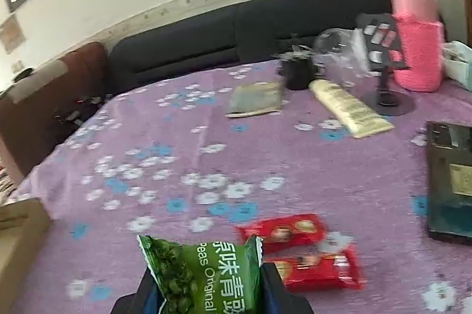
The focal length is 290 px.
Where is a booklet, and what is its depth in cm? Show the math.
Location: (256, 99)
Opposite edges: (229, 102), (282, 97)
Size in pixels = sqrt((282 - 229)**2 + (102 - 97)**2) = 53 px
Physical size ~ 8.4 cm
Distance = focal length * physical size / size in pixels = 290 * 8.4 / 53 = 46.0 cm
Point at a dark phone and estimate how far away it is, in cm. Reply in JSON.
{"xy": [463, 182], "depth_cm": 18.5}
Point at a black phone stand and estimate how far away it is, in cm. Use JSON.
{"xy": [387, 63], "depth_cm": 29.7}
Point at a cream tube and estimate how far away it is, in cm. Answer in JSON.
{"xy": [349, 108], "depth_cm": 31.6}
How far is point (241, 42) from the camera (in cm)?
128.8
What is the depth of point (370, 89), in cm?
37.1
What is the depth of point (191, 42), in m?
1.379
